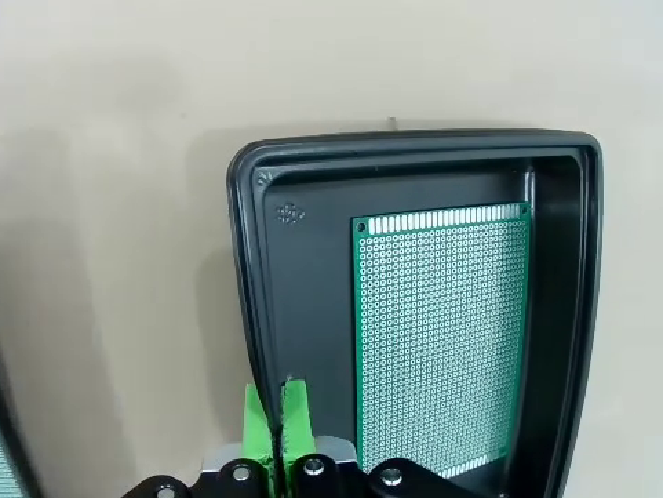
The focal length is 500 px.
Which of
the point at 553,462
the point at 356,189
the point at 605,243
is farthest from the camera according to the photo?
the point at 605,243

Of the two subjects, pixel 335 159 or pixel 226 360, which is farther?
pixel 226 360

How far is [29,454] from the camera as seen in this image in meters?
0.151

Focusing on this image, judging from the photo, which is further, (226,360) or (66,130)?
(226,360)

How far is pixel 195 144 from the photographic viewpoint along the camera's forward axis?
153 mm

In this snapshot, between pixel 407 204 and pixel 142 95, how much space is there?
93mm

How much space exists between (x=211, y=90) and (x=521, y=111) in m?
0.120

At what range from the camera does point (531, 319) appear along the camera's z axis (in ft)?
0.625

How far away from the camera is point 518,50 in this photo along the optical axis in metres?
0.181

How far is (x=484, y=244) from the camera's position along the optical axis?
17.8 centimetres

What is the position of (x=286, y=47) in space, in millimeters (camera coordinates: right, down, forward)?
(-14, -67, 156)

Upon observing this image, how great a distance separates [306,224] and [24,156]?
9.4 centimetres

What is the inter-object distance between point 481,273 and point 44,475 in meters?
0.183

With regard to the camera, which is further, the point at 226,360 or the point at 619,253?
the point at 619,253

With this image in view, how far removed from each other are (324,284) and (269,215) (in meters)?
0.029

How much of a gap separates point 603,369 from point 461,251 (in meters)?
0.123

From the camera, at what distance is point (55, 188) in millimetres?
142

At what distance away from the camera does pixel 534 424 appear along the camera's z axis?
0.192m

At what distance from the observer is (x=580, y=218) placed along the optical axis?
0.169 metres

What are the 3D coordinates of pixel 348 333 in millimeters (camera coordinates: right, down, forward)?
(6, 28, 166)

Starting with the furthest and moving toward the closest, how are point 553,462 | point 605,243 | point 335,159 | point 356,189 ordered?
point 605,243 > point 553,462 > point 356,189 > point 335,159

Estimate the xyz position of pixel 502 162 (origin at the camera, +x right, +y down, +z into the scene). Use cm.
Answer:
(6.3, -3.2, 17.6)

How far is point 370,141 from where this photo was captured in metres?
0.137
